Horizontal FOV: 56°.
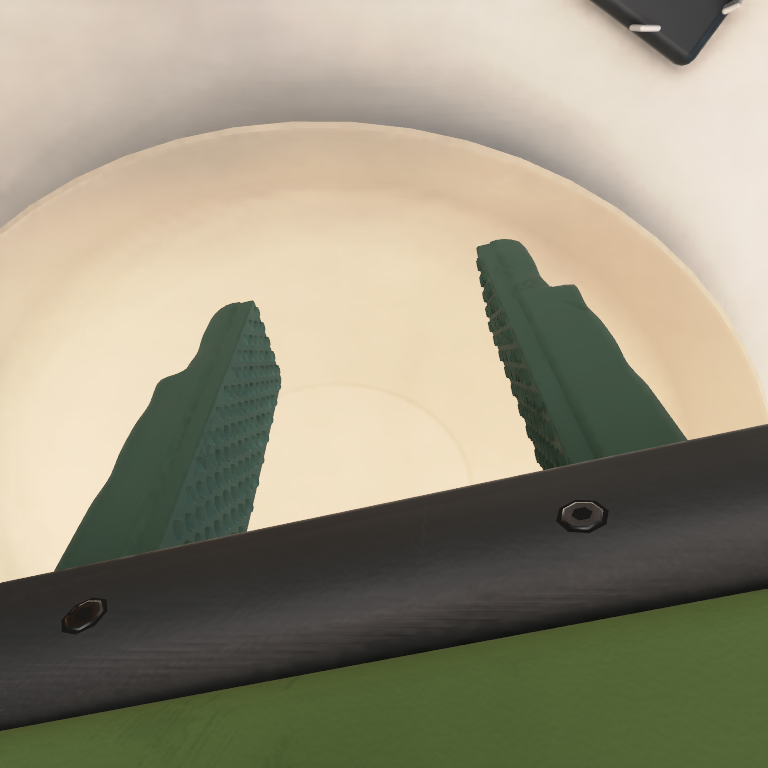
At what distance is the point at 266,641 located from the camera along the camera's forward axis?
6.4 centimetres

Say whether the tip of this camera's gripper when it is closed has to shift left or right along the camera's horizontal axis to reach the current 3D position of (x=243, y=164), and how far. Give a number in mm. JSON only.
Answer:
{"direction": "left", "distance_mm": 43}

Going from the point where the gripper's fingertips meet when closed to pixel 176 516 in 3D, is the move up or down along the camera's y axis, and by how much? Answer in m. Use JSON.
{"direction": "down", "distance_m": 0.037}

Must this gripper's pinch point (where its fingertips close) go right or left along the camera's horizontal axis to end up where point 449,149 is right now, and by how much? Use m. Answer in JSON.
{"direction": "right", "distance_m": 0.022}

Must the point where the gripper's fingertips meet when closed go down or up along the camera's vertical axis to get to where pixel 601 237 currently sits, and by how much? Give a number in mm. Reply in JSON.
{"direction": "up", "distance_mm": 32}

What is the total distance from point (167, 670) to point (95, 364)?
25.9 centimetres

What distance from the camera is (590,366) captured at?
0.370ft

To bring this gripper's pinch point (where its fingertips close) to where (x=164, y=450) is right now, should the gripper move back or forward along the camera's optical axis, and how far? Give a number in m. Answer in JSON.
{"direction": "back", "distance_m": 0.063}

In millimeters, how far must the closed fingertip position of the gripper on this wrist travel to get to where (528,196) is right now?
85

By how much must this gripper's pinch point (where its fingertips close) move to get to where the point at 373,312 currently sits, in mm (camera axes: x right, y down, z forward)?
(-2, -12, 110)

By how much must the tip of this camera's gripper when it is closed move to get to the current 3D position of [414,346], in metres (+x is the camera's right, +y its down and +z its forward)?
(0.015, 0.002, 0.119)

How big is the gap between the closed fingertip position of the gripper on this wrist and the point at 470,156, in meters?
0.071

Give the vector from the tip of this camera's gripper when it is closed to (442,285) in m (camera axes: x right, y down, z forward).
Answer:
(0.026, -0.022, 0.101)

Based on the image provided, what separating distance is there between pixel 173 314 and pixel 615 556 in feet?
0.836

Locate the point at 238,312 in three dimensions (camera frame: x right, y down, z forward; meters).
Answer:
(-0.035, -0.017, 0.176)

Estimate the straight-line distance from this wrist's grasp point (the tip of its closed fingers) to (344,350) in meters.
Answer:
0.122

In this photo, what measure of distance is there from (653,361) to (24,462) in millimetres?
273

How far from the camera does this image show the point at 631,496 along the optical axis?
69mm

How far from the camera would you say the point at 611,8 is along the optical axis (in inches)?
9.76

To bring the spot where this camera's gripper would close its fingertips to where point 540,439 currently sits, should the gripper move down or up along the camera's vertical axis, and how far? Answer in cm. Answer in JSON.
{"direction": "down", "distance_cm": 2.7}
